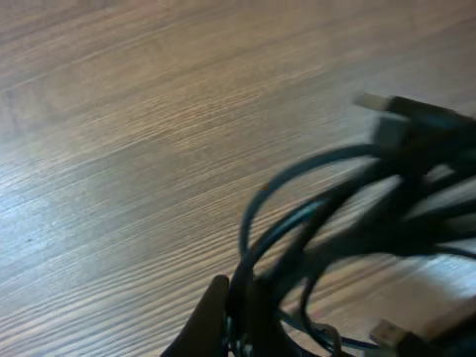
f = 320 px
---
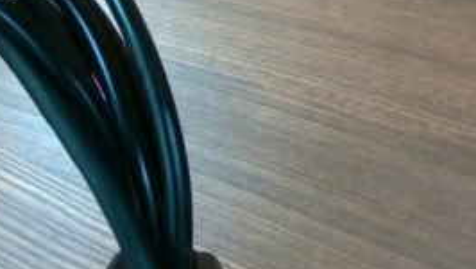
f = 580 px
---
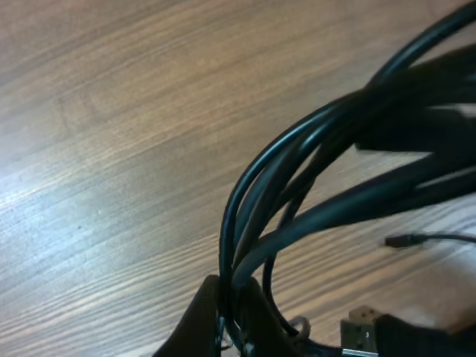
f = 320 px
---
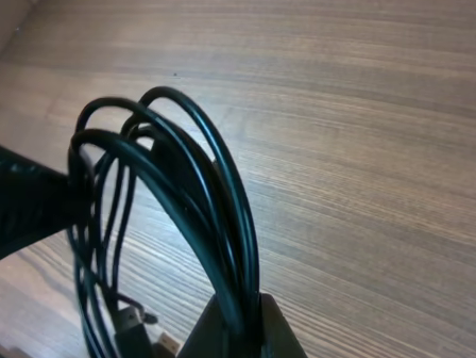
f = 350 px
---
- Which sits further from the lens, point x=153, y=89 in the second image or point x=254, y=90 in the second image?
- My answer is point x=254, y=90 in the second image.
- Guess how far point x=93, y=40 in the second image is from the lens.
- 9.5 centimetres or so.
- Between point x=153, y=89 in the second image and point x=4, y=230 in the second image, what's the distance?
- My estimate is 40.6 centimetres.
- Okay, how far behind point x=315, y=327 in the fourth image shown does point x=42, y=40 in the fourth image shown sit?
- It's 40.0 centimetres deeper.
